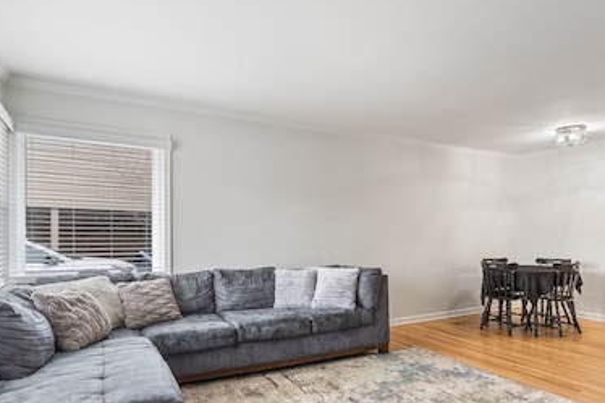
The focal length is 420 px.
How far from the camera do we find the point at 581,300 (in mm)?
5762

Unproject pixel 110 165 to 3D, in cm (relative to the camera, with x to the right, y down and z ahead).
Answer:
(-180, -31, 415)

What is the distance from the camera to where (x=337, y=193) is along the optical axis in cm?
525

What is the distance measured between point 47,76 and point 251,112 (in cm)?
182

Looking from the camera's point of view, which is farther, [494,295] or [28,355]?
[494,295]

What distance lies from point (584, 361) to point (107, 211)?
4724 mm

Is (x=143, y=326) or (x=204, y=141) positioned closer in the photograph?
(x=143, y=326)

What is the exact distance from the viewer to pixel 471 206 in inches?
247

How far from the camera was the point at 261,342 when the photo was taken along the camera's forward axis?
11.5 ft

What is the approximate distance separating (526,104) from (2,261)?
4943 mm

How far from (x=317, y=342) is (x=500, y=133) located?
3630 mm

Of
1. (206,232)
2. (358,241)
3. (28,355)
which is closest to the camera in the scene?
(28,355)

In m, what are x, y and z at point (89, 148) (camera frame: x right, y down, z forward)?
(-1.96, -0.47, 4.10)

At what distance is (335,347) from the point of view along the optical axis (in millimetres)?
3823

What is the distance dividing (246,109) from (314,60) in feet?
4.53

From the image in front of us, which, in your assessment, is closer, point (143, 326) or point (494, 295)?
point (143, 326)

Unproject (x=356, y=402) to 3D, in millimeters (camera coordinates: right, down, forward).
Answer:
(389, 1432, 2820)

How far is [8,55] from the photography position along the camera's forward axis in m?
3.43

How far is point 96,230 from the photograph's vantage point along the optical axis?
4.01 meters

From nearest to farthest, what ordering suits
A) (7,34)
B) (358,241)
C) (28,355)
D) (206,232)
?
(28,355), (7,34), (206,232), (358,241)

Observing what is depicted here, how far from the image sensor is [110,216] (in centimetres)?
410

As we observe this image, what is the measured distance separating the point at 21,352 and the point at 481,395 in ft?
9.57

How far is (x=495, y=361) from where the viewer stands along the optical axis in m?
3.71
